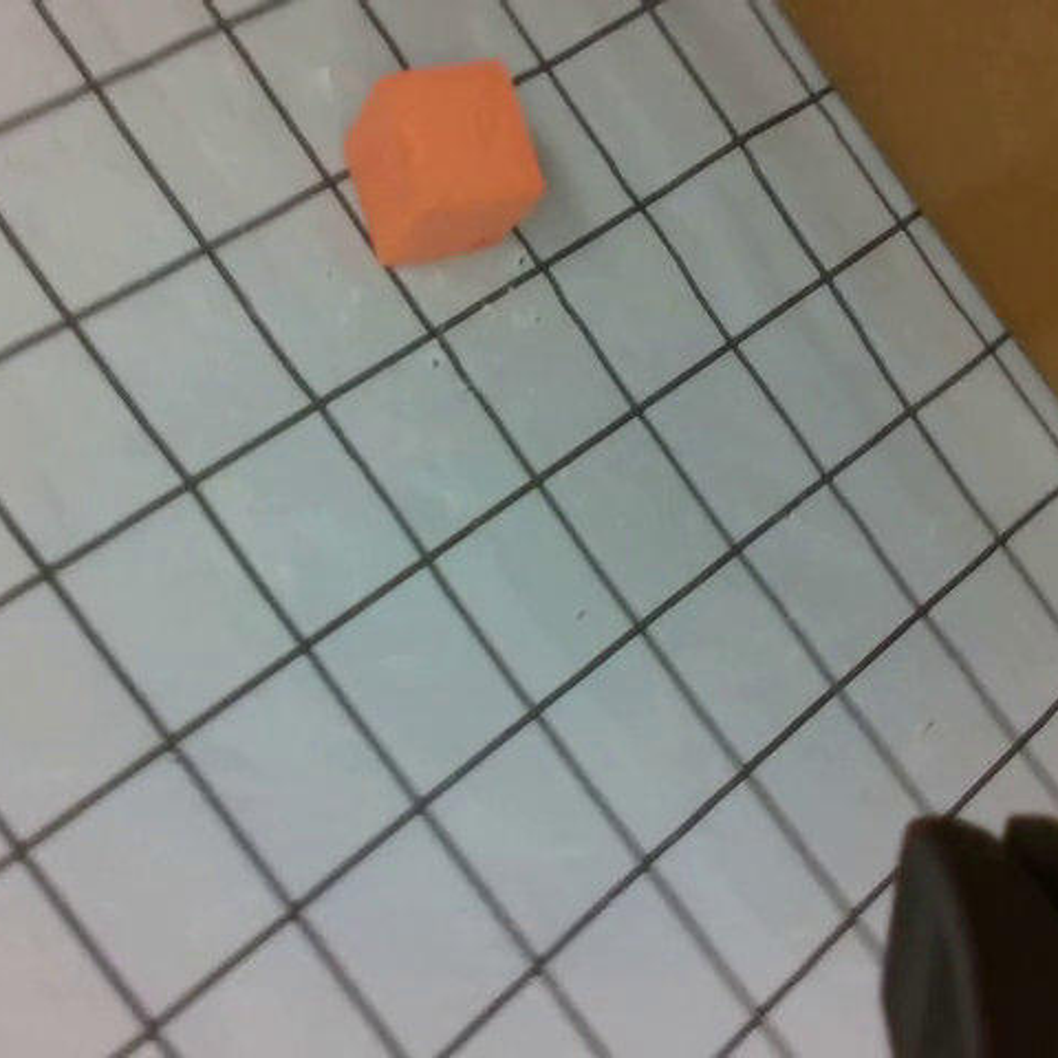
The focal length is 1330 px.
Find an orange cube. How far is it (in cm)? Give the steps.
Location: (439, 155)
Edge pixels: (416, 72), (469, 249)
Apparent size = √((469 − 416)² + (249 − 72)²) = 185 px
Actual size ≈ 4.8 cm
Depth = focal length × actual size ÷ apparent size = 1330 × 4.8 ÷ 185 = 34.5 cm
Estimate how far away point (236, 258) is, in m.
0.343
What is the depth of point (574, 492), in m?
0.363
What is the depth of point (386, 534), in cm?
34.1
